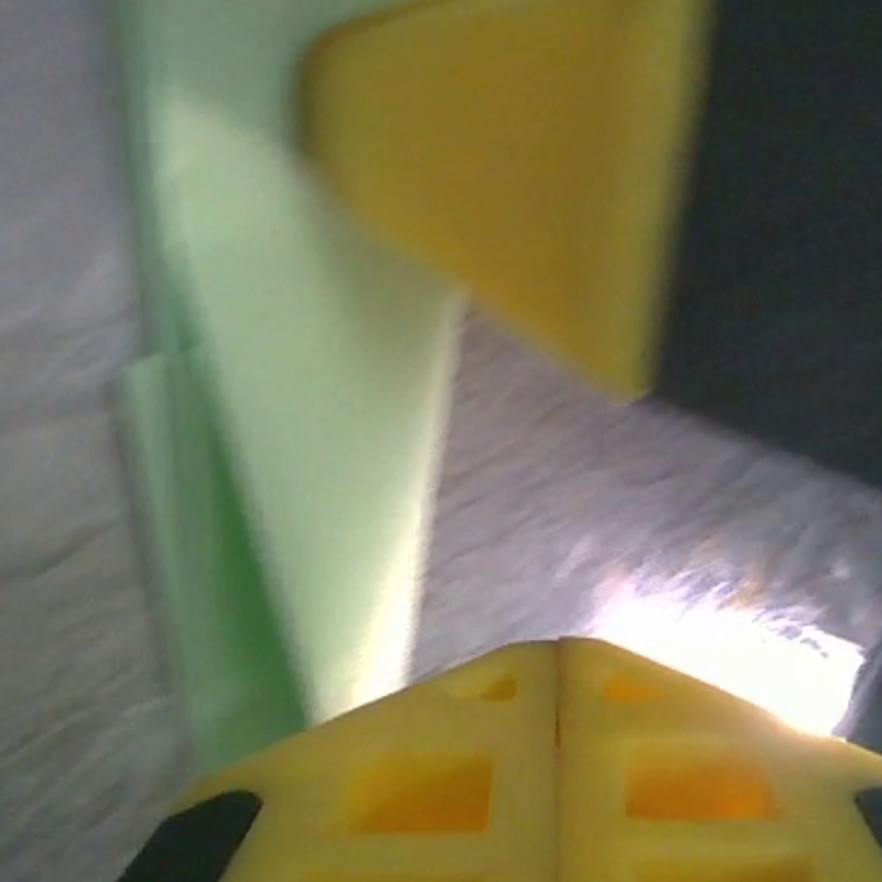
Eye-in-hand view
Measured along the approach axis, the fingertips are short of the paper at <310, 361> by 2.3 centimeters.
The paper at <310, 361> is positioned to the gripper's left.
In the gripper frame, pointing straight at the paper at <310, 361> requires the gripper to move up.
